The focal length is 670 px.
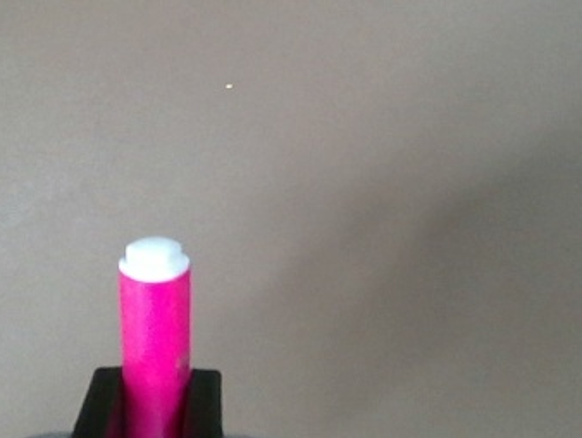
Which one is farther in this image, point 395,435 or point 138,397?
point 395,435

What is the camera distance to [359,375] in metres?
0.392

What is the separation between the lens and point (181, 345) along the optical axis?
0.143 metres

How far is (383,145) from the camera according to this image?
382 millimetres

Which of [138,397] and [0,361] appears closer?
[138,397]

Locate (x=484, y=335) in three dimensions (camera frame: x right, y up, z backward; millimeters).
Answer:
(106, -64, -394)

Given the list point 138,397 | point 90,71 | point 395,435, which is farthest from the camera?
point 395,435

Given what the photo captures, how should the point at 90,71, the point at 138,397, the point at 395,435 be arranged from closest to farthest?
1. the point at 138,397
2. the point at 90,71
3. the point at 395,435

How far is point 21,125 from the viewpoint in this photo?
0.369 m

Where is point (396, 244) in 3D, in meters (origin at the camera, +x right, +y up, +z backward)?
(0.058, -0.013, -0.387)

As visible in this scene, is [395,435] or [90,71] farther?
[395,435]

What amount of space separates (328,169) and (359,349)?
0.103 metres

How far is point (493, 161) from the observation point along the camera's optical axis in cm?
38.5

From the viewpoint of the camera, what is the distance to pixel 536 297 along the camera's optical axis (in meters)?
0.393

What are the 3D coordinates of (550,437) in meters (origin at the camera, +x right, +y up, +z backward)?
(0.142, -0.120, -0.400)

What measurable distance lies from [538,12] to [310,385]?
243 mm

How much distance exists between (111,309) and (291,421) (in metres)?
0.122

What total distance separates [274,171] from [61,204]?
0.125m

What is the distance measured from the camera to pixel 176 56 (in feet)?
1.216

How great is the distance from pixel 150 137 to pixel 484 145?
7.37 inches

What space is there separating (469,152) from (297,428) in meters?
0.183

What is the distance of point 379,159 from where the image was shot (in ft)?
1.254

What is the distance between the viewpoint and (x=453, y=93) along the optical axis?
0.381 meters
